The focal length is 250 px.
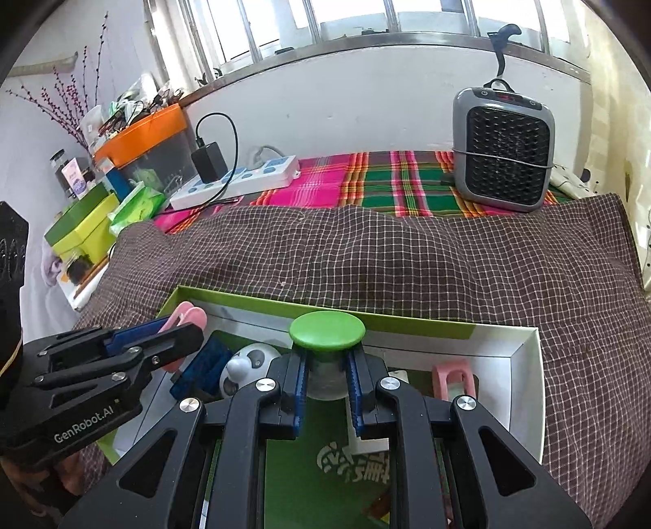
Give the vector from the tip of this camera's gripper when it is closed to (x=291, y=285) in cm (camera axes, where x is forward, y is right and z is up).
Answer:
(6.8, -2.7, 2.7)

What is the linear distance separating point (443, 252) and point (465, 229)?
0.048m

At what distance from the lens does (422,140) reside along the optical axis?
1.227 ft

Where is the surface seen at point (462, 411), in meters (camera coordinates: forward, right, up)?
(0.061, 0.044, -0.043)

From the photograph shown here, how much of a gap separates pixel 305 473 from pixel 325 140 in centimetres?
49.8

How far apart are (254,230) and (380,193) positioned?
0.157m

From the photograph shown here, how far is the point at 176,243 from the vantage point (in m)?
0.290

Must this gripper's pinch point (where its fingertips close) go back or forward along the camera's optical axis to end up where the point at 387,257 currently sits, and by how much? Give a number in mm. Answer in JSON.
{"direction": "forward", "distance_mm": 51}

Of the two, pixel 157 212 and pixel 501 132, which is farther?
pixel 157 212

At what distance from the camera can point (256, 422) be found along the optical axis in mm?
61

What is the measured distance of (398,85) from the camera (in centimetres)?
32.0

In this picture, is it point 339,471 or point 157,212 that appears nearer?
point 339,471

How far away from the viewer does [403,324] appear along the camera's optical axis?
11.8 centimetres

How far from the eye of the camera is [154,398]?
141 millimetres

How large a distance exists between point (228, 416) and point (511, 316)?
0.172 meters

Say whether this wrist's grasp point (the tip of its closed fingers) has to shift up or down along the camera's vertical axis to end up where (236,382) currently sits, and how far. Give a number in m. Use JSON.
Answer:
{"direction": "down", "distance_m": 0.025}

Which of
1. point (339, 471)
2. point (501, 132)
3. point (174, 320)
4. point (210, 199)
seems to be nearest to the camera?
point (339, 471)

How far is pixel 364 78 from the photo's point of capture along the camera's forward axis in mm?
330

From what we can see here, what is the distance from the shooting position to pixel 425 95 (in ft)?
1.030

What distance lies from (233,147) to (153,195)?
220 millimetres

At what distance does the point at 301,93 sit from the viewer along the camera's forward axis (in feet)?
1.266

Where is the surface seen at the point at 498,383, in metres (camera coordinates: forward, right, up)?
(0.106, 0.099, -0.062)

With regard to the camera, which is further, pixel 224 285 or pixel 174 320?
pixel 224 285

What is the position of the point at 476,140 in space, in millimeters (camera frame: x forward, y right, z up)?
(186, 149, 129)

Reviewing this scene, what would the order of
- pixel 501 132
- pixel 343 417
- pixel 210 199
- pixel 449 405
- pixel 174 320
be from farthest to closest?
pixel 210 199
pixel 501 132
pixel 174 320
pixel 343 417
pixel 449 405

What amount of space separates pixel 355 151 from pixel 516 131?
12.51 inches

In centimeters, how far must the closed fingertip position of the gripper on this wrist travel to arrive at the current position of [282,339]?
4.1
